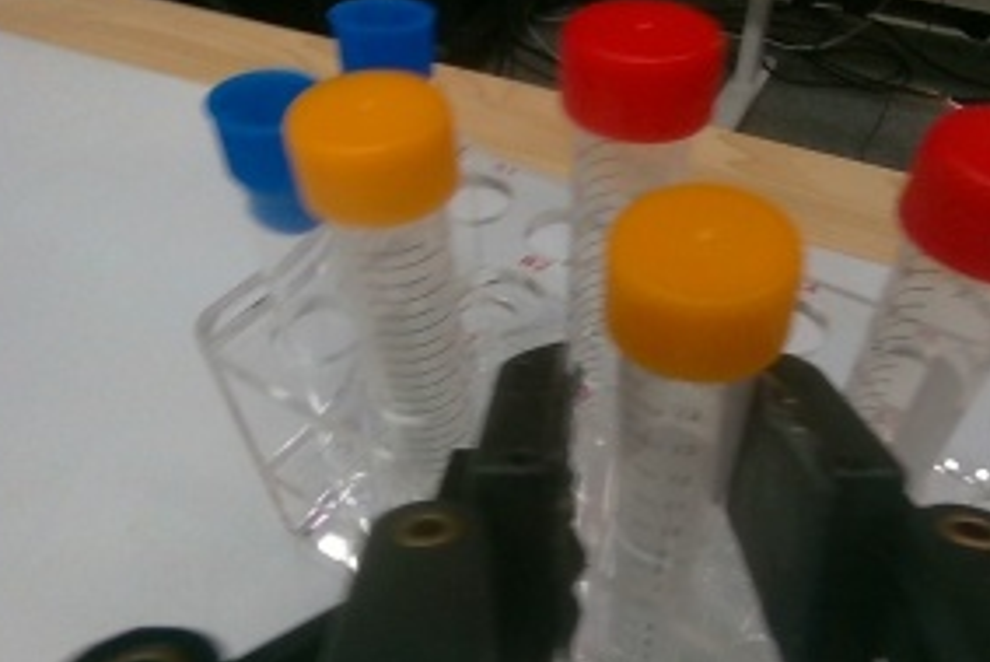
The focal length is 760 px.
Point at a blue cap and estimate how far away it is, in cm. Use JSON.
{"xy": [379, 26], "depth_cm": 12.0}
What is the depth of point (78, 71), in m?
0.344
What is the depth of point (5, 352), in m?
0.227
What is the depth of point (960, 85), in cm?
164.0
